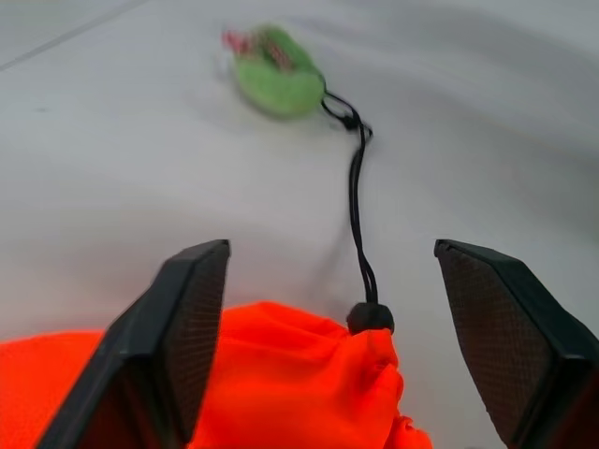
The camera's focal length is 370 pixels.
In three-dimensional space, how far apart are point (219, 79) and point (368, 193)?
Answer: 12.7 cm
Estimate the camera's range to point (522, 313).
Answer: 6.6 cm
Find the distance between point (506, 266) and the camera.
Answer: 7.6 cm
Judging by depth only, is point (368, 193) nearer to the viewer than point (225, 241)? (Y/N)
Answer: N
From the camera, how far is point (487, 307)?
Answer: 7.7 cm
